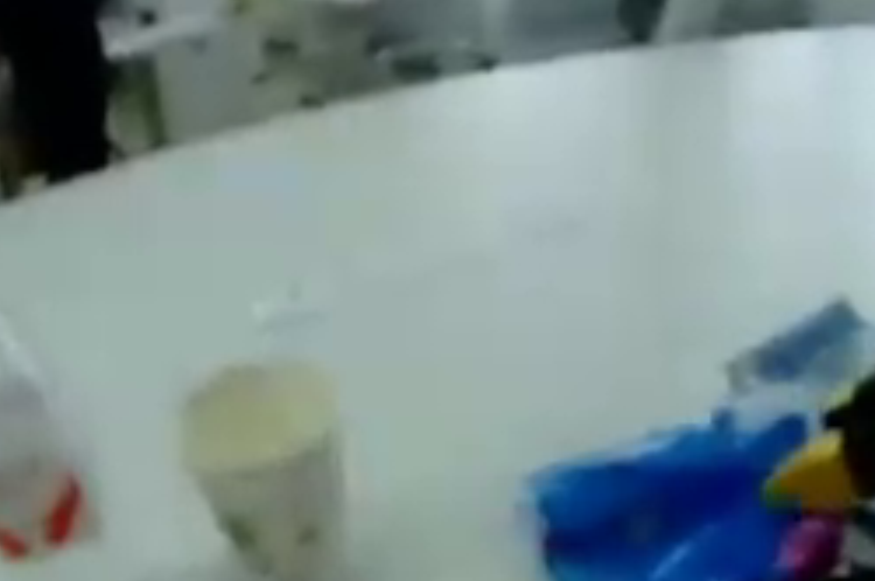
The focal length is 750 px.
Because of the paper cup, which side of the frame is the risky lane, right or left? left
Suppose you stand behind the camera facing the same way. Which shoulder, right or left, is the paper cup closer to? left
